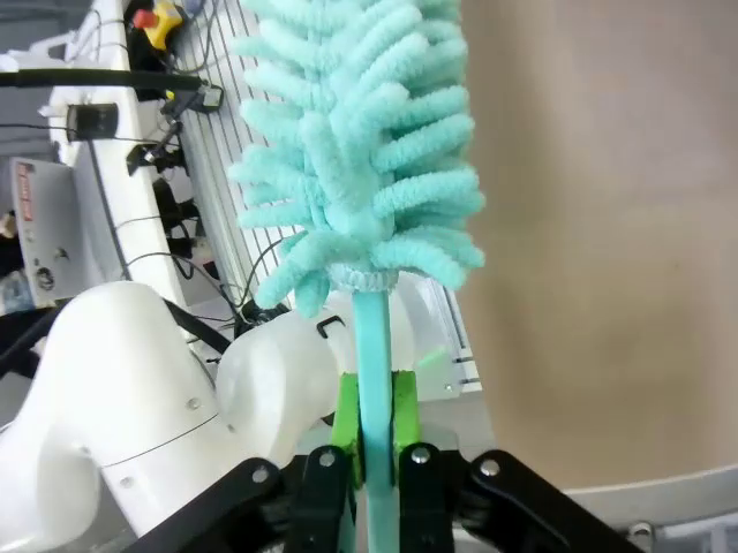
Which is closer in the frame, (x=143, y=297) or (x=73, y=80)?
(x=143, y=297)

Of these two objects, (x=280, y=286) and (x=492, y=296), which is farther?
(x=492, y=296)

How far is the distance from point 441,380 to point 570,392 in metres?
0.221

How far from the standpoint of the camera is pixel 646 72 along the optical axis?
221 mm

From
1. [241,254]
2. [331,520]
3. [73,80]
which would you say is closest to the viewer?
[331,520]

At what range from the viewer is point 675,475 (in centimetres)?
26.1

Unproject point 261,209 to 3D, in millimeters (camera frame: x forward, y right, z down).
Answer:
(112, -30, -21)

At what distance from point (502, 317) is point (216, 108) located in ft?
2.016

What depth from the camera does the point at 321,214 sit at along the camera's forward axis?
101mm

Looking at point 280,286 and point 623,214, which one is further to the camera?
point 623,214

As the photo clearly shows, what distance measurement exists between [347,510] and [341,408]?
3.7 centimetres

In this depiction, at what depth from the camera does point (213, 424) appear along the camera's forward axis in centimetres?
28.7

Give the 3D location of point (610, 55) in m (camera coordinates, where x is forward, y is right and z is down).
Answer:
(0.233, 0.174, -0.165)

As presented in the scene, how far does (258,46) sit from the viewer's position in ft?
0.335

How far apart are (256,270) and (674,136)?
0.617 m

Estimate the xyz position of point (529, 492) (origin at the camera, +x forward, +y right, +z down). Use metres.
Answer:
(0.080, 0.036, 0.046)

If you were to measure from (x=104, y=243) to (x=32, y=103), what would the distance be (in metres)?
2.411

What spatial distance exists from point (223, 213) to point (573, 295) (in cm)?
60.7

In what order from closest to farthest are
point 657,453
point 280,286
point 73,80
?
point 280,286, point 657,453, point 73,80

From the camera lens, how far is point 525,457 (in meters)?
0.342

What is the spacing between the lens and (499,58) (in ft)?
0.919

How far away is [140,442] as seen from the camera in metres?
0.242

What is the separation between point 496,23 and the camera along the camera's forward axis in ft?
0.895
